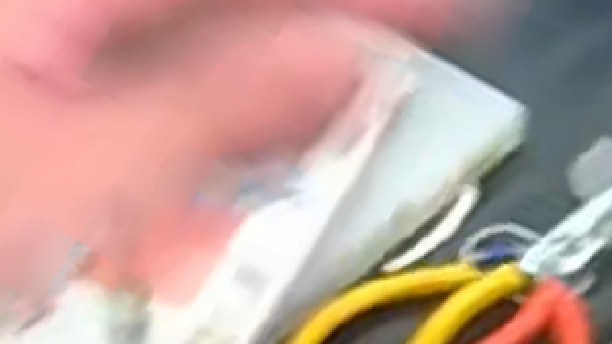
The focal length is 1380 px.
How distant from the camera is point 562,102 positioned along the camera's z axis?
61.5 cm

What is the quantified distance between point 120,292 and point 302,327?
0.221 ft

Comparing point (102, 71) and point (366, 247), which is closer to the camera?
point (102, 71)

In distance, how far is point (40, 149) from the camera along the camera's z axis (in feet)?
0.70

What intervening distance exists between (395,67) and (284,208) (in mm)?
90

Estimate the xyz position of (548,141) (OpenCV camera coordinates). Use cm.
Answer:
(10.6, -1.3, 59.5)

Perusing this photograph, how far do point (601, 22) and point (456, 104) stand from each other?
4.47 inches

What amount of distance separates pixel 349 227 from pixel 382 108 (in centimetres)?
5.9

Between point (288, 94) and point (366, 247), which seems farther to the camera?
point (366, 247)

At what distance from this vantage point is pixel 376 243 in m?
0.55

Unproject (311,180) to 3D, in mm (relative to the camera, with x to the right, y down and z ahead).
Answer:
(2, 3, 546)

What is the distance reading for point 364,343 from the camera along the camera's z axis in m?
0.52

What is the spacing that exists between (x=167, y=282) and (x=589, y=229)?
0.546 feet

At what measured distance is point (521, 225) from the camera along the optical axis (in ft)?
1.82

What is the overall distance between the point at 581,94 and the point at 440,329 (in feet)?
0.54

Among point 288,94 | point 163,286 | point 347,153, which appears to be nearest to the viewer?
point 288,94

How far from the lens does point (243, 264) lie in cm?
50.7

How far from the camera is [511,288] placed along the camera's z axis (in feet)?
1.70

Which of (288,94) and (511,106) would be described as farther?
(511,106)

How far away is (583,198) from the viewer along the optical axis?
555 millimetres

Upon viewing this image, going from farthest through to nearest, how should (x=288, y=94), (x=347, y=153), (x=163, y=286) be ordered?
1. (x=347, y=153)
2. (x=163, y=286)
3. (x=288, y=94)

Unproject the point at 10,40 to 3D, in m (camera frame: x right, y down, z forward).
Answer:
(-0.045, -0.020, 0.215)

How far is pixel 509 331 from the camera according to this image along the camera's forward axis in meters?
0.49
